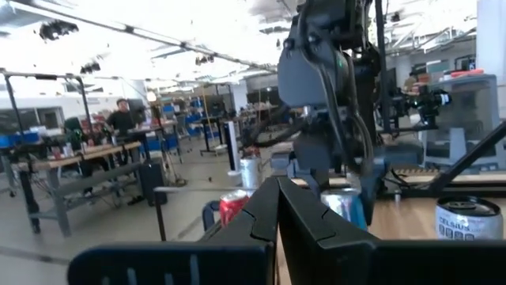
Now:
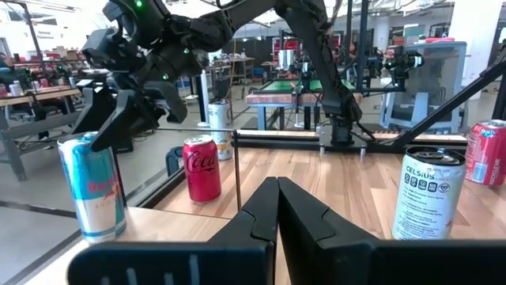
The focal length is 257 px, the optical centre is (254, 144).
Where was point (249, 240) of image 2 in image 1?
on the gripper
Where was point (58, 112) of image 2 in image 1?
[100, 169]
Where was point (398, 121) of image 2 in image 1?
[434, 159]
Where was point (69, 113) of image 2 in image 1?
[111, 169]
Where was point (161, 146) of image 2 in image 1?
[194, 198]
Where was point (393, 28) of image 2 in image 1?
[415, 64]
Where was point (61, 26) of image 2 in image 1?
[106, 92]
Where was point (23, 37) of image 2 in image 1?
[76, 104]
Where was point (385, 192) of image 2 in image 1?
hidden
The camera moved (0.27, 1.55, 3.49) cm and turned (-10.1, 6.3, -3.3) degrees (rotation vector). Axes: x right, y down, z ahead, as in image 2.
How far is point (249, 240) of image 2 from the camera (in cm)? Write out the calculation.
In image 1: it moves with the camera, so can't triangulate
Estimated depth: about 5.7 cm
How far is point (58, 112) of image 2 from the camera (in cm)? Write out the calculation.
In image 1: (100, 169)
Lens distortion: small
Without the rotation = (100, 169) rotated by (10.1, -6.3, 3.3) degrees = (58, 113)
Parallax in y = 113 - 112 = 1 px, too small to triangulate
Estimated depth: about 340.5 cm
